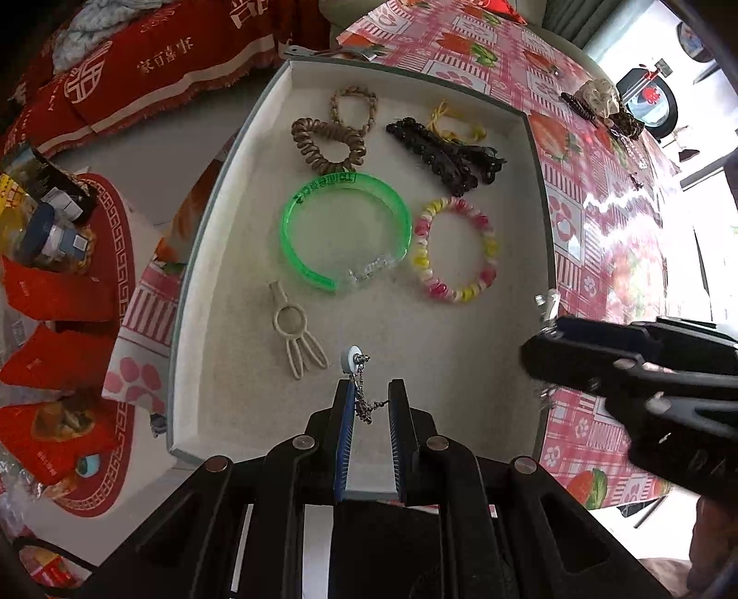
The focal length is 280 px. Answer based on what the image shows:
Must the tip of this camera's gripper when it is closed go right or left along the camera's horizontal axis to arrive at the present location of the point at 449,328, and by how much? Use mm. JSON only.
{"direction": "right", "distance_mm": 47}

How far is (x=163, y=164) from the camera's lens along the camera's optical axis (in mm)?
678

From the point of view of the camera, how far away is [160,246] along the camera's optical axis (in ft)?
0.425

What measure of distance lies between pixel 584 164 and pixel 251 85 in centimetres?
111.9

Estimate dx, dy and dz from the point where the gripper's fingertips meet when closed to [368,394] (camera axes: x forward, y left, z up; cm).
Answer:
(2.7, 0.2, -1.0)

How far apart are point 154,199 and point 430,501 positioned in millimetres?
1036

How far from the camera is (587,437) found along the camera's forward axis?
0.603 feet

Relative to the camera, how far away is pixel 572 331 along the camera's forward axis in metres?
0.115

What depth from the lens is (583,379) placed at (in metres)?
0.082

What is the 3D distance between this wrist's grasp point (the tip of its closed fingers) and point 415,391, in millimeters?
42

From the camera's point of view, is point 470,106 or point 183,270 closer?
point 183,270

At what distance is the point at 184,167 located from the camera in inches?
27.17

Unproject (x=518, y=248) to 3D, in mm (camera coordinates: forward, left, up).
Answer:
(186, -107, 49)

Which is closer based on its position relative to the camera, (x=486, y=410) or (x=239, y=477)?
(x=239, y=477)

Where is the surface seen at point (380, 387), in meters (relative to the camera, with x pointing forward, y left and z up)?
(0.159, -0.005, -0.041)

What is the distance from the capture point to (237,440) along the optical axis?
5.68 inches

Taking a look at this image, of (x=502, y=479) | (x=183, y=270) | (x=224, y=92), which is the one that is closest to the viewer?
(x=502, y=479)

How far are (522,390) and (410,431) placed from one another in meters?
0.117

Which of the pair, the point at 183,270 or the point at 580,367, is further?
the point at 183,270

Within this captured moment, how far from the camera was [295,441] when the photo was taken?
0.079m

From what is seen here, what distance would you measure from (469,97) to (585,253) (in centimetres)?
17.4

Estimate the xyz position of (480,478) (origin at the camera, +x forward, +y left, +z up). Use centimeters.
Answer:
(6.2, -2.8, -4.3)

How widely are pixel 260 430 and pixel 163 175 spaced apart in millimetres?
983

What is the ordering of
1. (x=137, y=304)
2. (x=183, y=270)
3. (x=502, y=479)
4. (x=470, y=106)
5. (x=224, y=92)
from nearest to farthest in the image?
(x=502, y=479)
(x=137, y=304)
(x=183, y=270)
(x=470, y=106)
(x=224, y=92)

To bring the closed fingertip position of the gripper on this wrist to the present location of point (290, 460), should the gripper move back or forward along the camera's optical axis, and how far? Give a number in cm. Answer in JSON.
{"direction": "back", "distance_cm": 6.0}

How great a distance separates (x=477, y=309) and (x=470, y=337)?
1.8 centimetres

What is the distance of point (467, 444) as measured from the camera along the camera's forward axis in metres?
0.162
